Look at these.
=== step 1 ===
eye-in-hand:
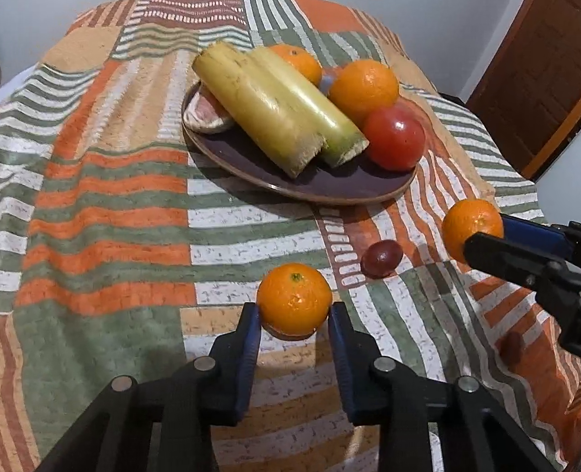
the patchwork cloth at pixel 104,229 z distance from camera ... 0.129 meters
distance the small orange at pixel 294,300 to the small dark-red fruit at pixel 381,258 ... 0.067 meters
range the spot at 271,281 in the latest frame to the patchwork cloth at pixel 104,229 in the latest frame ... 0.097 meters
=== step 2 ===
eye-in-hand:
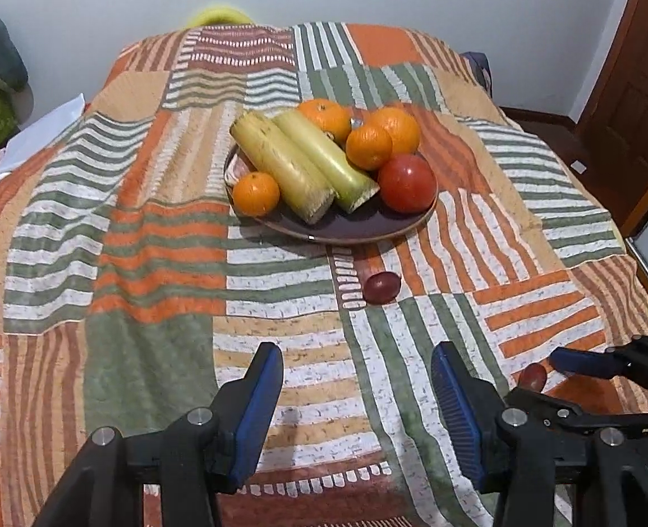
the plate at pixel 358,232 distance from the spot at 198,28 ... 0.547 meters
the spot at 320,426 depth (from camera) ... 0.175 meters
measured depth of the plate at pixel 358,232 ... 0.263 meters
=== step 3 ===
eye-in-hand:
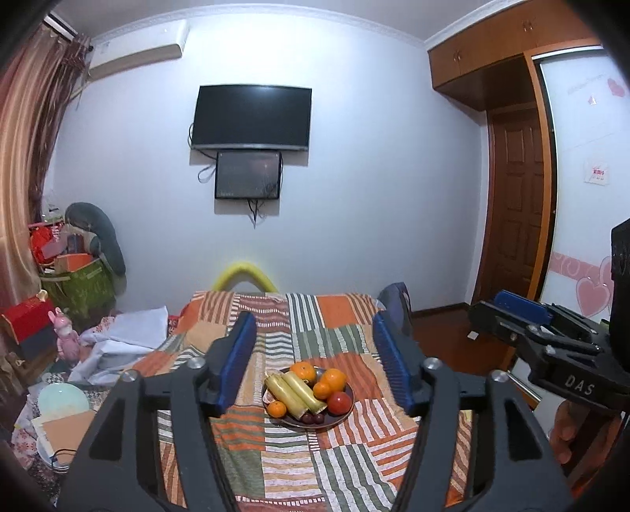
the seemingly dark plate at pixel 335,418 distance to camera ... 0.389 meters
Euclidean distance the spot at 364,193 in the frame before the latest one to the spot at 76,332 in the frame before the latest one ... 0.239 meters
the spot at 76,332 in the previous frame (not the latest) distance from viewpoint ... 0.192 meters
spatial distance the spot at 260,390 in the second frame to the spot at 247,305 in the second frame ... 0.132 meters
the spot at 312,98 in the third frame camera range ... 1.364 meters
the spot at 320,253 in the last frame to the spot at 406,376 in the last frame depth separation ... 1.560 meters
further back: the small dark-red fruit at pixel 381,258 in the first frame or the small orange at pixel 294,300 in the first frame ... The small dark-red fruit
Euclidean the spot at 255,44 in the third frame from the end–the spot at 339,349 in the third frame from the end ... 0.391 meters
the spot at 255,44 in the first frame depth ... 0.324 meters
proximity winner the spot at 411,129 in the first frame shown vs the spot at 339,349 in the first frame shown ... The spot at 339,349 in the first frame shown
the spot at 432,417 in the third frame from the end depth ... 0.059 meters
